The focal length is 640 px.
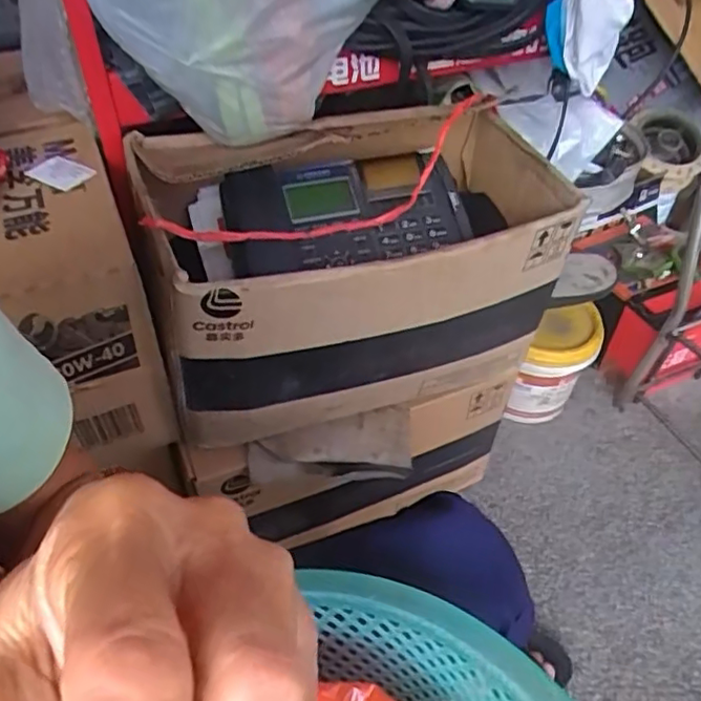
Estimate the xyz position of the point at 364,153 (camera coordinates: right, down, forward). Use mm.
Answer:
(14, -198, 643)

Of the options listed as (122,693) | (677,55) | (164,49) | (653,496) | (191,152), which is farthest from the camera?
(677,55)

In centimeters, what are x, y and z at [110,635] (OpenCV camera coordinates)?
(-3.9, 4.7, 10.4)

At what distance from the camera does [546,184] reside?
2.222ft

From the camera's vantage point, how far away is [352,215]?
2.050 ft

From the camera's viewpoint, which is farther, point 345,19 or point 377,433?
point 377,433

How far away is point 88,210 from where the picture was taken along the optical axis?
55.7cm

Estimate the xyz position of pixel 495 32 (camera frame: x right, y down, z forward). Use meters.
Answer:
(0.152, -0.334, 0.668)

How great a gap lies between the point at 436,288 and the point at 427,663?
0.32m

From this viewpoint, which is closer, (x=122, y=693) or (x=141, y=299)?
(x=122, y=693)

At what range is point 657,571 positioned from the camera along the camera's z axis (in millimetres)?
841

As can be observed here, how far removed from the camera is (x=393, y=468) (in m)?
0.68

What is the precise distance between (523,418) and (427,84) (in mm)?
533

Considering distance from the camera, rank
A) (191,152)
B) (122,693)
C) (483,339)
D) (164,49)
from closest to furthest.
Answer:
(122,693) → (164,49) → (191,152) → (483,339)

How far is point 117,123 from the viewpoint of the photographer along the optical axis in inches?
24.26

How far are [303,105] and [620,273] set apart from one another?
630mm

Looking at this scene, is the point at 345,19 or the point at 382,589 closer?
the point at 382,589

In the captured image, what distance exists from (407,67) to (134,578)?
0.68 m

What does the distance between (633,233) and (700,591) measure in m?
0.55

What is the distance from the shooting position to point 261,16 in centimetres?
52.4

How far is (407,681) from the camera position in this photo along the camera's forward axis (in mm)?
364

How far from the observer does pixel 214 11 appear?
512 mm

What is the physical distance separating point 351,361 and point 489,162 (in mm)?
306
